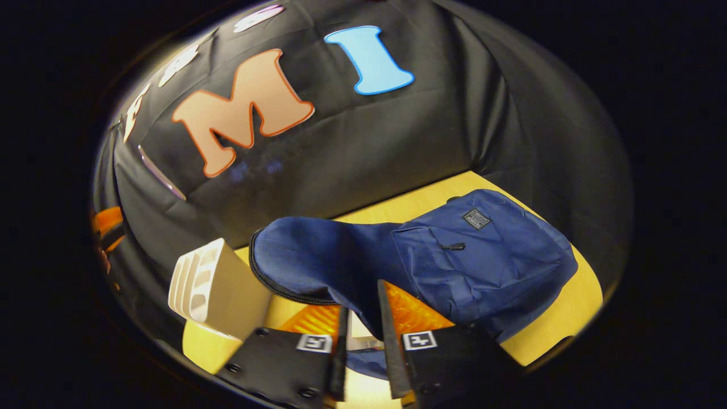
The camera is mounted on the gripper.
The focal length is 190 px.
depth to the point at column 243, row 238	54.1 centimeters
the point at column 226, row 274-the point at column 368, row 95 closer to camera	The point at column 226, row 274
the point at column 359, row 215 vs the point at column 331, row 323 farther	The point at column 359, row 215
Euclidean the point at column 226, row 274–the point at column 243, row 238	32.8 centimeters
